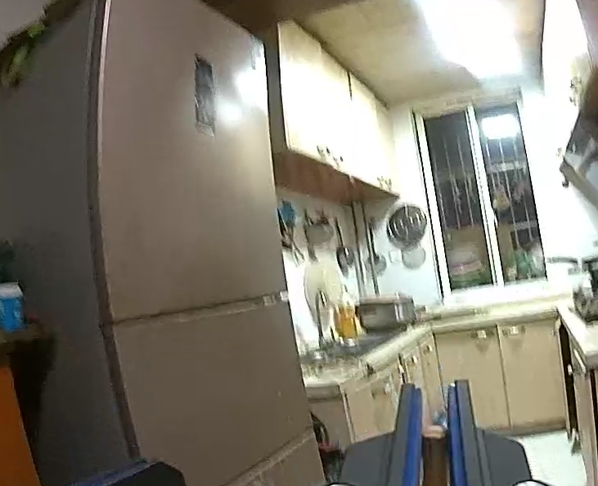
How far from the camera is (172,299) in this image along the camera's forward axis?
36.72 inches

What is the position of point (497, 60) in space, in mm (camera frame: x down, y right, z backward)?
(-1164, 1172, -2804)

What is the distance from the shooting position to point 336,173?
8.186ft

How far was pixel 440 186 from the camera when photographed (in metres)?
3.47

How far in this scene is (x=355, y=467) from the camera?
0.09 m

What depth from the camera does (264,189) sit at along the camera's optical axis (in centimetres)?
127.1

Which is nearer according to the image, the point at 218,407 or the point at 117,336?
the point at 117,336

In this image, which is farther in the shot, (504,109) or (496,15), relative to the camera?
(504,109)

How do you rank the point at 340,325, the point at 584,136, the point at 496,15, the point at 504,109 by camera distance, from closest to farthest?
the point at 584,136
the point at 496,15
the point at 340,325
the point at 504,109

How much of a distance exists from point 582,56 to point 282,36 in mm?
1235

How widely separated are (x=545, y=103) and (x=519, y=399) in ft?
6.67

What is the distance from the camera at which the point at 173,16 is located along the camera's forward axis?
1021 millimetres

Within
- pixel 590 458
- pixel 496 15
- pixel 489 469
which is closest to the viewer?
pixel 489 469

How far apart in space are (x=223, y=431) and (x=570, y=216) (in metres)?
2.91

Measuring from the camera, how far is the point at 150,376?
84.6cm

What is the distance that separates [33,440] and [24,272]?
1.239 feet

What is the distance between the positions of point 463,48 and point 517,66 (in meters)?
0.51

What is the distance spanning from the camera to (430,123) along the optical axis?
11.518 feet

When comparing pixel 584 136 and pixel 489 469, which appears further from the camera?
pixel 584 136

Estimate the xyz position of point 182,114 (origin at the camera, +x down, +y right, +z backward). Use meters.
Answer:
(-0.270, -0.259, -1.031)

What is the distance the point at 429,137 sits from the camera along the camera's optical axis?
3.51 meters

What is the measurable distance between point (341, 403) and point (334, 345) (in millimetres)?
923

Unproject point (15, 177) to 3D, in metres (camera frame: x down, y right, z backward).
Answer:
(-0.158, -0.674, -1.033)
